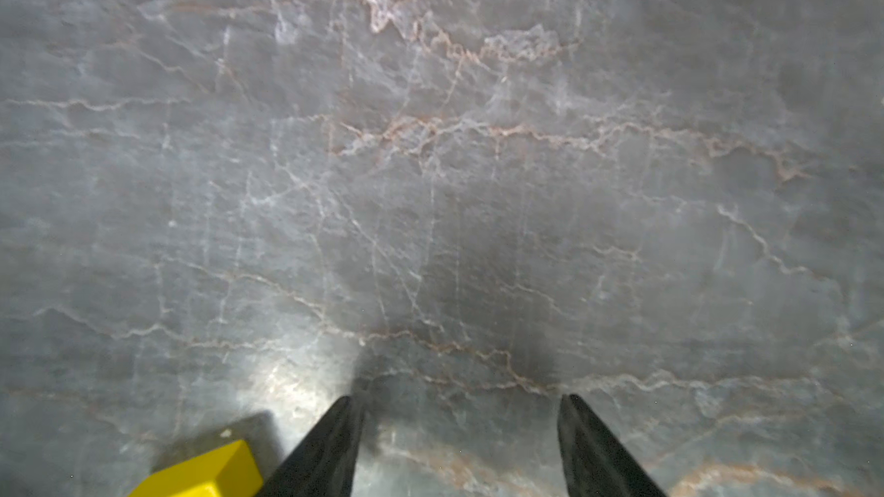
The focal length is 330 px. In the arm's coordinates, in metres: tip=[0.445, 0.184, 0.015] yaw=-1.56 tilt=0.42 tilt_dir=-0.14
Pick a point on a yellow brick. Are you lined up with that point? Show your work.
Yellow brick: pixel (200, 486)
Where the gripper would land: (460, 402)
Gap right in the image ≈ -0.065 m
Gap up in the image ≈ -0.011 m
Image right, in the arm's axes = (cos(yaw), sin(yaw)) = (cos(-1.56), sin(-1.56)) = (0.011, -1.000)
Image up, in the arm's axes = (-sin(yaw), cos(yaw)) = (1.000, 0.011)
Move = gap right * image right + gap up * image up = -0.065 * (0.011, -1.000) + (-0.011) * (1.000, 0.011) = (-0.012, 0.065) m
Target = tip + move = (0.445, 0.184) + (-0.012, 0.065) = (0.433, 0.249) m
Distance to move = sqrt((-0.012)^2 + 0.065^2) = 0.066 m
Lined up (within 0.02 m)? 0.066 >= 0.02, so no
